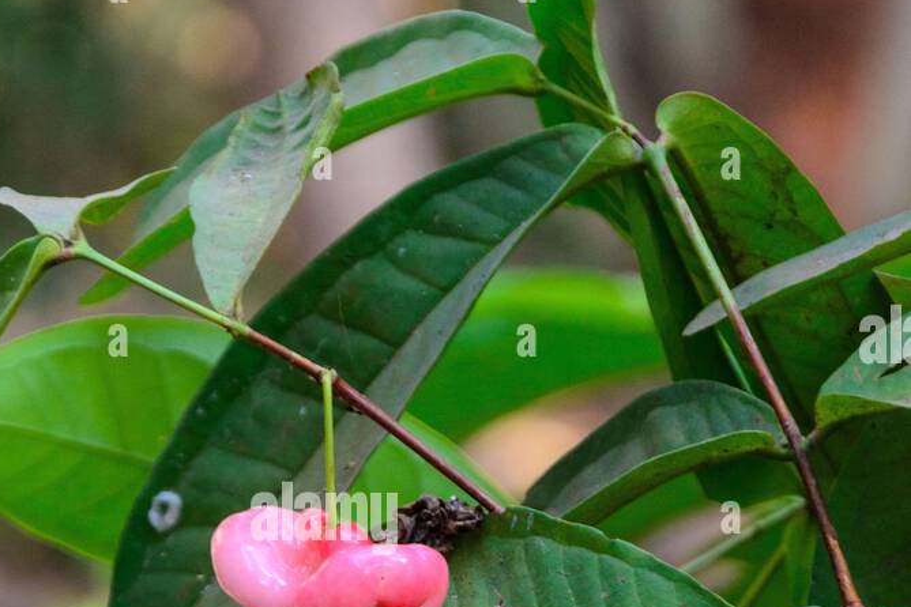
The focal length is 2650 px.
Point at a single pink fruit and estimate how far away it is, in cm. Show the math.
Location: (273, 557)
Opposite edges: (217, 579), (354, 524)
Apparent size = sqrt((354 - 217)^2 + (579 - 524)^2) = 148 px
True size ≈ 3.8 cm
Depth = focal length * true size / apparent size = 2650 * 3.8 / 148 = 68.0 cm
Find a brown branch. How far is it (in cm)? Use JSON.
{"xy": [760, 372], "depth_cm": 67.7}
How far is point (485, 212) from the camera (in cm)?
72.3
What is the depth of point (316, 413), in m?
0.710
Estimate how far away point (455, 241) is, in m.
0.724
